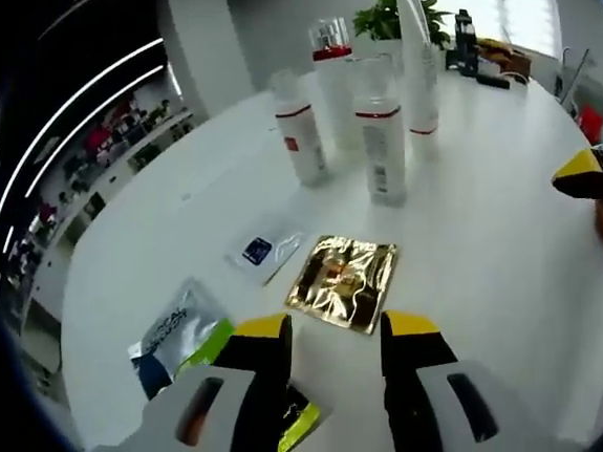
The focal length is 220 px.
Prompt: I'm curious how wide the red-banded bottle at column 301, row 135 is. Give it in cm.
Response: 3.3 centimeters.

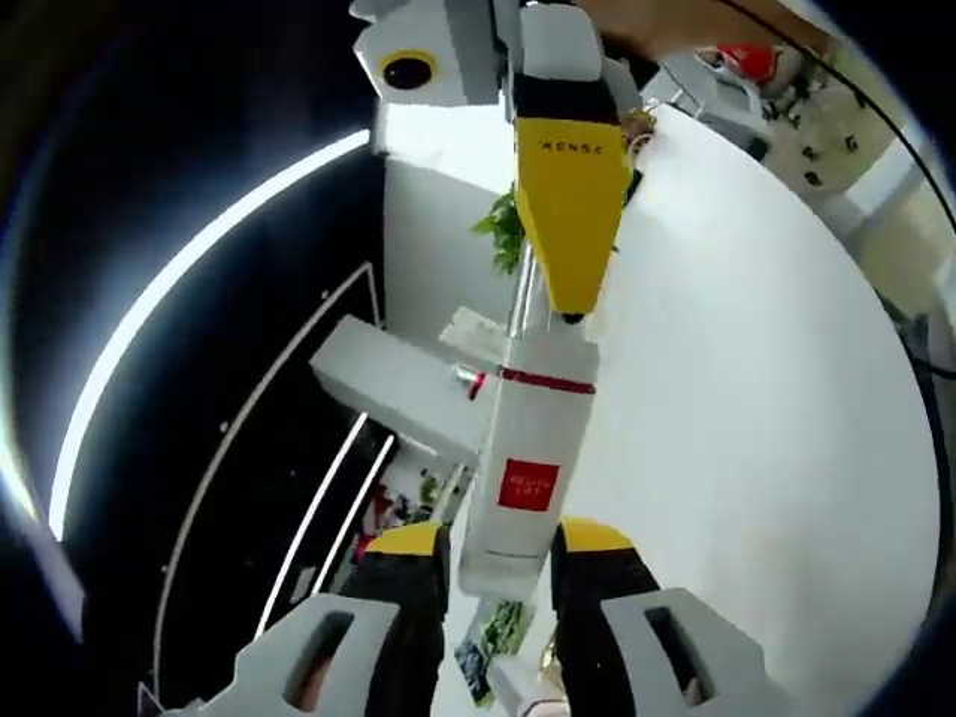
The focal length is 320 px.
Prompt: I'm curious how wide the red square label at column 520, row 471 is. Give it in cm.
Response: 1.4 centimeters.

